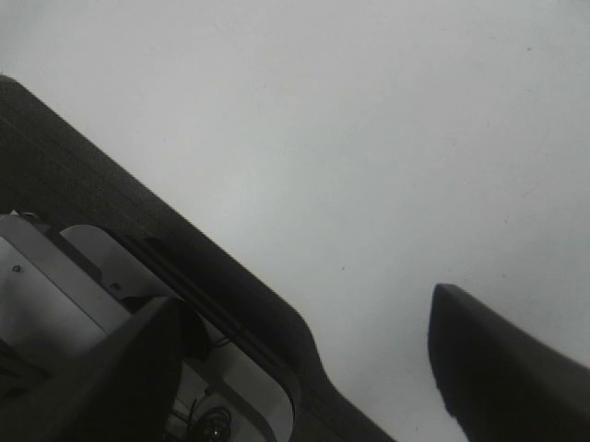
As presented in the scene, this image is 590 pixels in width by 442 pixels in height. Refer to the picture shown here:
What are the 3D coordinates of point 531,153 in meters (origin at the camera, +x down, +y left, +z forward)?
(-0.035, -0.163, 0.321)

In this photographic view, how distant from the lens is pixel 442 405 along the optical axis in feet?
0.362

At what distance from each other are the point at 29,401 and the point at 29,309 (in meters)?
0.700

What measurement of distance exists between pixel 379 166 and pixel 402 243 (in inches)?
2.25

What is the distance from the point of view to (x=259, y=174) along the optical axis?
1.127 ft

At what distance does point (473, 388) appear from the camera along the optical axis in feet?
0.320

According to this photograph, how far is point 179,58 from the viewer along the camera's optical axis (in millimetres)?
367

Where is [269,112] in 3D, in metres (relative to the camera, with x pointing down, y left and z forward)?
(-0.069, 0.019, 0.348)

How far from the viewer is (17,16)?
390 mm

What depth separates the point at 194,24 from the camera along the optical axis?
370mm

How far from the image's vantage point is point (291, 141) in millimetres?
341

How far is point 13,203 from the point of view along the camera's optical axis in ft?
4.094

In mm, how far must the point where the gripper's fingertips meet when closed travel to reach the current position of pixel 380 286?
208

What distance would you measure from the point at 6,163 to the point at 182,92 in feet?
3.736

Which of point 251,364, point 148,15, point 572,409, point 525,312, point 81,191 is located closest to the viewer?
point 572,409

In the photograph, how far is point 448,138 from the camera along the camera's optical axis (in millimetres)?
327

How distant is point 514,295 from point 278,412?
80.8 centimetres

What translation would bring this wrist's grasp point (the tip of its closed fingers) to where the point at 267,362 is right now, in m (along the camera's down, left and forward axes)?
(0.339, 0.064, 0.959)

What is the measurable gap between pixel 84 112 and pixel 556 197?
1.164 ft

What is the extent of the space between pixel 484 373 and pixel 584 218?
10.57 inches

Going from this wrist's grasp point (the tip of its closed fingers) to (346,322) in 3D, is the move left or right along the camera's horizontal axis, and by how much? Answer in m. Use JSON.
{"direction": "right", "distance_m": 0.035}

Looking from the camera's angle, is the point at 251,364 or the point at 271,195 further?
the point at 251,364

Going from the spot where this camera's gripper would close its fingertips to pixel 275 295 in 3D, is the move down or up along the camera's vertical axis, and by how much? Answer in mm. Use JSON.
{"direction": "down", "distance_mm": 34}

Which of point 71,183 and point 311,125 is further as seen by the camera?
point 71,183

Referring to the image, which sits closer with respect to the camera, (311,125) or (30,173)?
(311,125)

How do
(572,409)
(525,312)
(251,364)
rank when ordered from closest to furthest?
(572,409), (525,312), (251,364)

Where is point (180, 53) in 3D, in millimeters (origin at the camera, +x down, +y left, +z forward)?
(-119, 91, 368)
